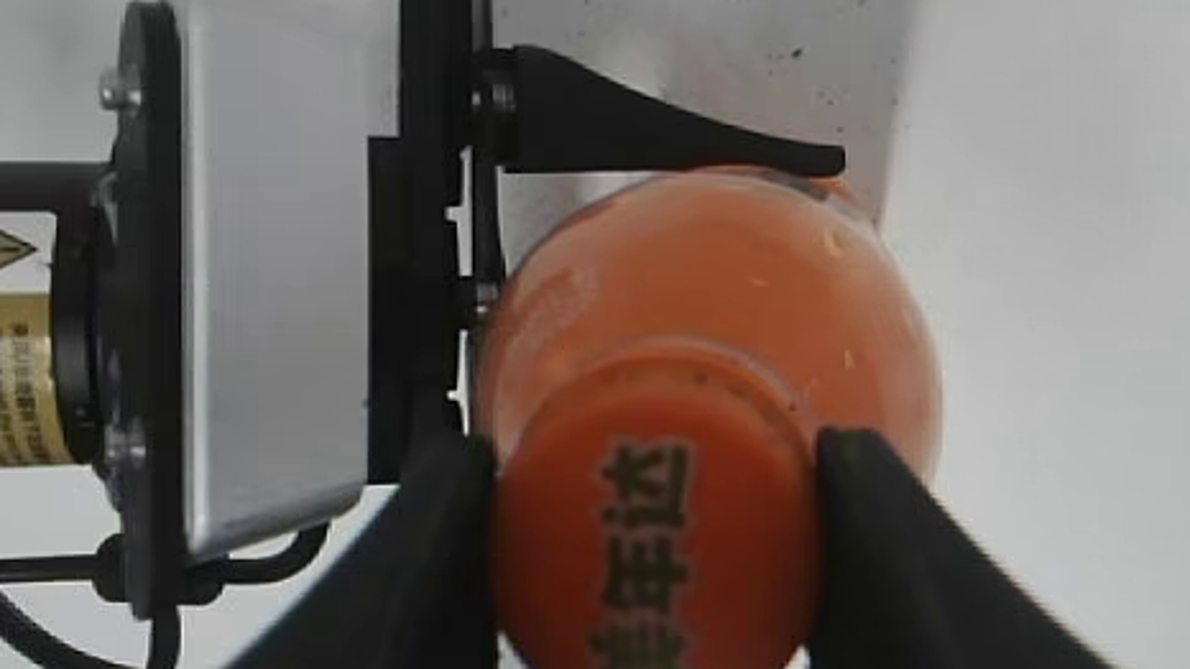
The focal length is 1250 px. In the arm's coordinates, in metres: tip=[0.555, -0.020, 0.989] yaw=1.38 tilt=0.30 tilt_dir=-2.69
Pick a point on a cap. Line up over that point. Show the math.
Cap: pixel (660, 565)
Going straight down, the gripper lands at: (661, 525)
Error right in the picture ≈ 0.001 m
Error up in the picture ≈ -0.002 m
Picture right, in the arm's axes = (cos(yaw), sin(yaw)) = (cos(1.38), sin(1.38)) = (0.190, 0.982)
Picture up, in the arm's axes = (-sin(yaw), cos(yaw)) = (-0.982, 0.190)
Move = error right × picture right + error up × picture up = 0.001 × (0.190, 0.982) + (-0.002) × (-0.982, 0.190) = (0.002, 0.001) m
Goal = tip + move = (0.555, -0.020) + (0.002, 0.001) = (0.557, -0.019) m
Distance to move = √(0.002² + 0.001²) = 0.002 m
Lined up to begin with (within 0.02 m)? 0.002 < 0.02, so yes
